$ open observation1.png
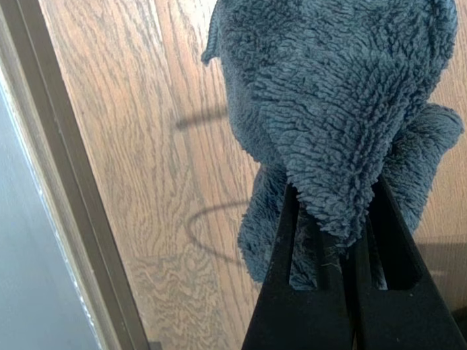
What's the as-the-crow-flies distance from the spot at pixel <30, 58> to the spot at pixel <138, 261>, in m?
In the real scene, the spot at pixel <30, 58> and the spot at pixel <138, 261> are separated by 0.273 m, point to point.

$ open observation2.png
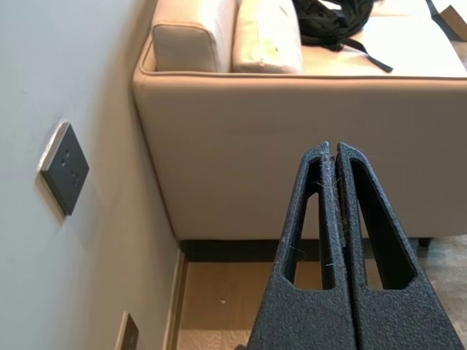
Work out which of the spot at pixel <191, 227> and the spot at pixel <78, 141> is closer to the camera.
Comparing how far the spot at pixel <191, 227> and the spot at pixel <78, 141> are from the camera, the nearer is the spot at pixel <78, 141>.

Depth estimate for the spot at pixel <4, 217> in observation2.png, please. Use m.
The scene depth at the spot at pixel <4, 217> in observation2.png is 0.450 m.

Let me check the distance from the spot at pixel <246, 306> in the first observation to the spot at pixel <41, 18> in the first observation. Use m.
As the crow flies, the spot at pixel <246, 306> in the first observation to the spot at pixel <41, 18> in the first observation is 0.416 m.

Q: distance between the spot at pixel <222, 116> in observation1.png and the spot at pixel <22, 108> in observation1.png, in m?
Taking depth into account, the spot at pixel <222, 116> in observation1.png and the spot at pixel <22, 108> in observation1.png are 0.191 m apart.

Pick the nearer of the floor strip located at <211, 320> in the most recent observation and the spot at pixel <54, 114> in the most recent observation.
Comparing the floor strip located at <211, 320> in the most recent observation and the spot at pixel <54, 114> in the most recent observation, the smaller distance from the camera belongs to the spot at pixel <54, 114> in the most recent observation.

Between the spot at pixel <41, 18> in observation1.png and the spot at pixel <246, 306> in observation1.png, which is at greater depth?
Comparing how far the spot at pixel <41, 18> in observation1.png and the spot at pixel <246, 306> in observation1.png are from the camera, the farther is the spot at pixel <246, 306> in observation1.png.

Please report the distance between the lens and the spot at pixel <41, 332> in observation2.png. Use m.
The camera is separated from the spot at pixel <41, 332> in observation2.png by 0.516 m.

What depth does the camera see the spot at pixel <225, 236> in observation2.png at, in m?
The distance from the camera to the spot at pixel <225, 236> in observation2.png is 1.180 m.

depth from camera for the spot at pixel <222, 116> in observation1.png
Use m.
The spot at pixel <222, 116> in observation1.png has a depth from the camera of 0.488 m.

